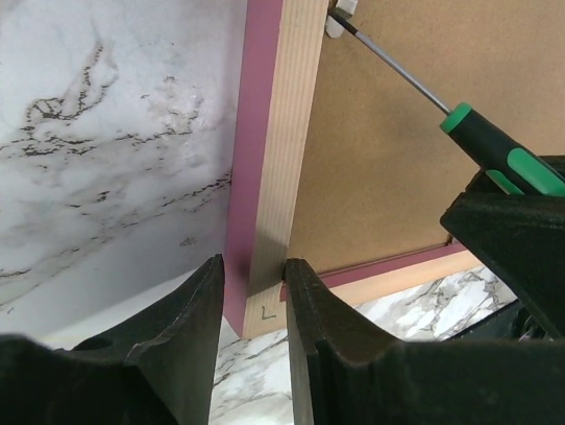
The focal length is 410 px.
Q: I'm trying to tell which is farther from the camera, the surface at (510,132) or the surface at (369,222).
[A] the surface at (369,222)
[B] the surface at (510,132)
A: B
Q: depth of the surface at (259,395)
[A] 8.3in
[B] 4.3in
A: A
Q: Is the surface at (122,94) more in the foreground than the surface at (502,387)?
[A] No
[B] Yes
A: A
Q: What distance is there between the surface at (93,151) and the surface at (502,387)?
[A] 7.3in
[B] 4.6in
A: B
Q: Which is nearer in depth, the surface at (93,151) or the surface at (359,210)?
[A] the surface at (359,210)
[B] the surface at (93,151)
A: B
